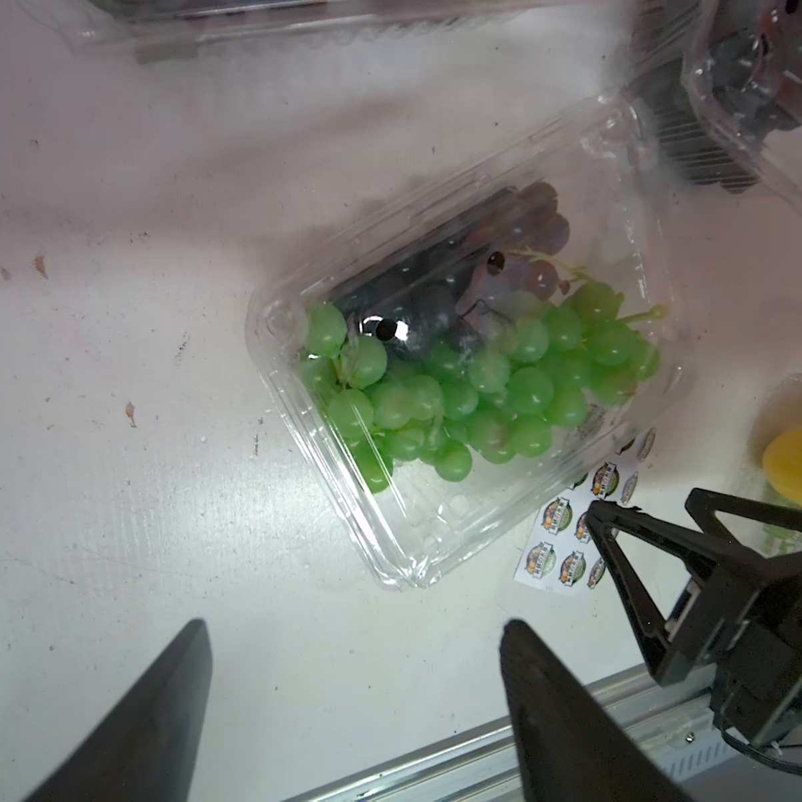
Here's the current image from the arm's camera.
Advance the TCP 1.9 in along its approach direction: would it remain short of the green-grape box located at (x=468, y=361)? Yep.
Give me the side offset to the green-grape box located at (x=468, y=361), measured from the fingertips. That's 4.8 cm right.
